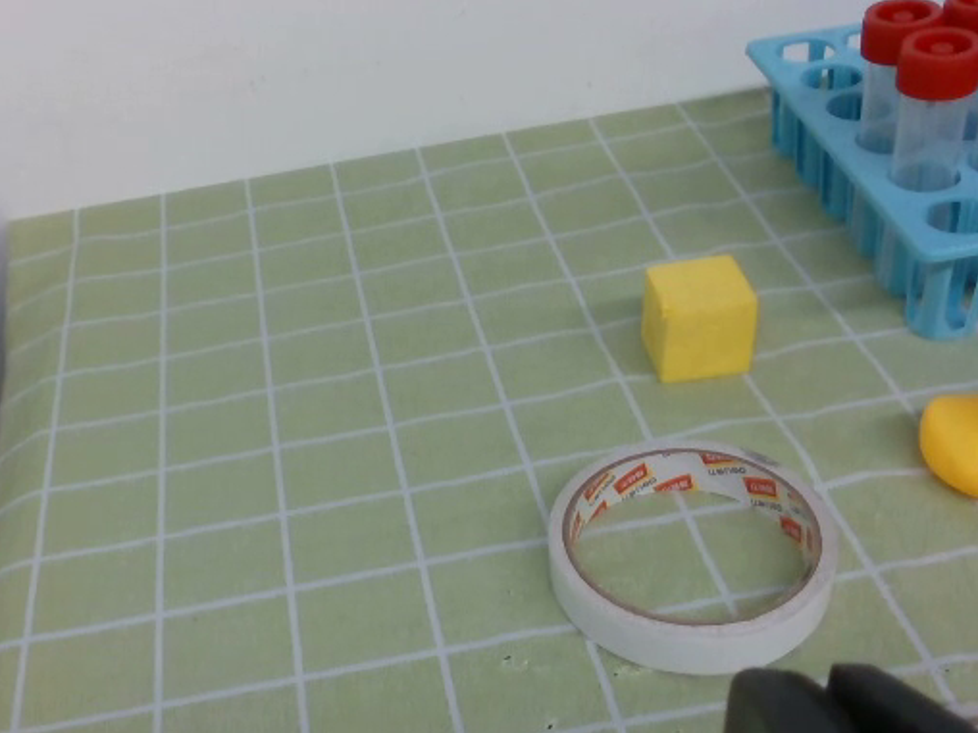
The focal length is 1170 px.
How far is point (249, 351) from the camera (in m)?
0.556
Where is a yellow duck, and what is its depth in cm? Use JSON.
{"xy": [952, 416], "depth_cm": 42.6}
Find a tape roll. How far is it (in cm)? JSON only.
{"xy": [657, 641], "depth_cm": 37.6}
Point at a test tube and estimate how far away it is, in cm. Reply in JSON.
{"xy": [938, 58], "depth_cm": 44.4}
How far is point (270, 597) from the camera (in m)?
0.432
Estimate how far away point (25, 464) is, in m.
0.514
